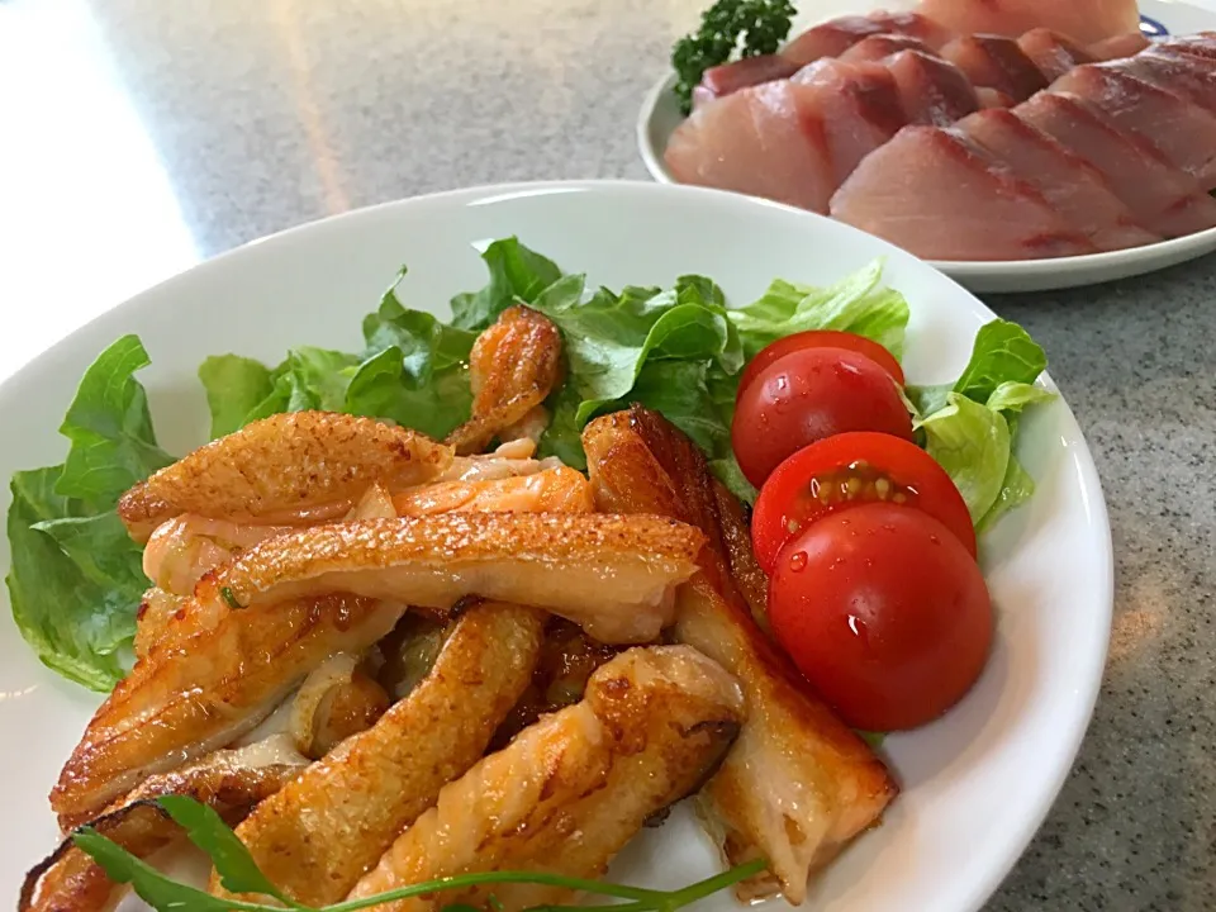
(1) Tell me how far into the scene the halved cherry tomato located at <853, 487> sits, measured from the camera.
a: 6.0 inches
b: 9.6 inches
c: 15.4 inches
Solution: b
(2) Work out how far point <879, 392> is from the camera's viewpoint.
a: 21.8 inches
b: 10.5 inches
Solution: b
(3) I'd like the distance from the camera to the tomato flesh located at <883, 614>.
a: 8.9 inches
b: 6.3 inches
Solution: a
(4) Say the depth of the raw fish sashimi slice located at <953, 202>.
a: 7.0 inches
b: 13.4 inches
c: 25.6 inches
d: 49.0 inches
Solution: b
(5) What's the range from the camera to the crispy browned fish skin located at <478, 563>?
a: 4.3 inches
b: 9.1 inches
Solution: b
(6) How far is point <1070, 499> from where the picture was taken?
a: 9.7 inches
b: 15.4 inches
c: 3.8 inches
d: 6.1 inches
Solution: a
